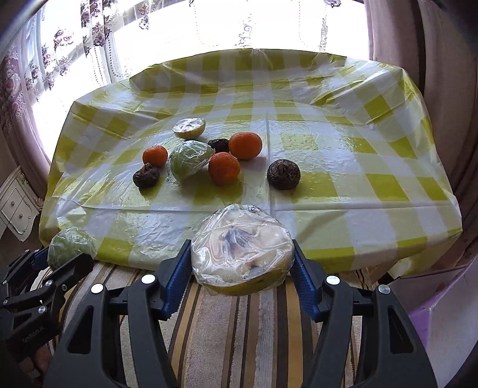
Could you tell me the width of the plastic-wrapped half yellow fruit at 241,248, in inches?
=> approx. 2 inches
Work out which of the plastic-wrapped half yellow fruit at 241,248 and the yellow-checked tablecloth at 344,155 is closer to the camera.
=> the plastic-wrapped half yellow fruit
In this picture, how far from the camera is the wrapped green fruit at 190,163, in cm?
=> approx. 20 centimetres
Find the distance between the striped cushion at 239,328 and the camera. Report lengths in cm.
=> approx. 11 centimetres
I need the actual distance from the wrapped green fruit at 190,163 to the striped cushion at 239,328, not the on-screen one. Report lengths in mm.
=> approx. 175 millimetres
